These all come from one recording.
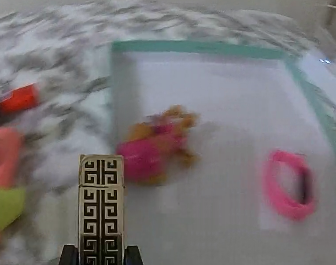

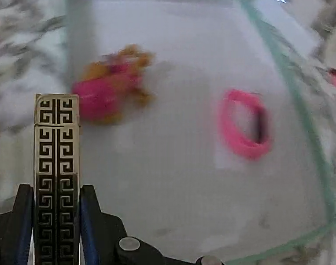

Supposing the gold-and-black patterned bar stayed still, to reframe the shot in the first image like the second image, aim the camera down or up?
Down.

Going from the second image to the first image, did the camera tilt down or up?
Up.

